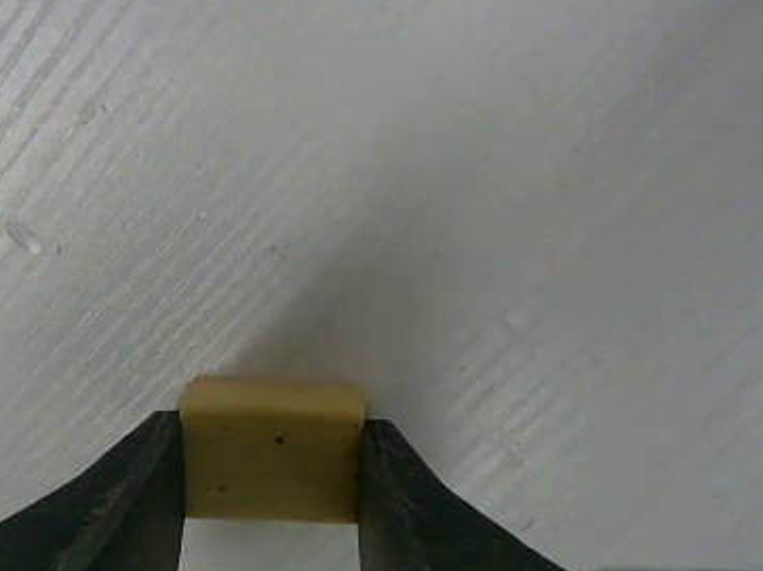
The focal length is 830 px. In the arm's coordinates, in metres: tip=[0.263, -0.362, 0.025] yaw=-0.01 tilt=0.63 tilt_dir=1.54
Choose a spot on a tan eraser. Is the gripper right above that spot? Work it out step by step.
Tan eraser: pixel (272, 447)
Spot straight below the gripper: (268, 433)
Error right in the picture ≈ 0.001 m
Error up in the picture ≈ 0.001 m
Picture right, in the arm's axes = (cos(yaw), sin(yaw)) = (cos(-0.01), sin(-0.01)) = (1.000, -0.010)
Picture up, in the arm's axes = (-sin(yaw), cos(yaw)) = (0.010, 1.000)
Move = error right · picture right + error up · picture up = 0.001 · (1.000, -0.010) + 0.001 · (0.010, 1.000) = (0.001, 0.001) m
Goal = tip + move = (0.263, -0.362) + (0.001, 0.001) = (0.264, -0.361) m
Distance to move = √(0.001² + 0.001²) = 0.001 m
Lined up (within 0.02 m)? 0.001 < 0.02, so yes
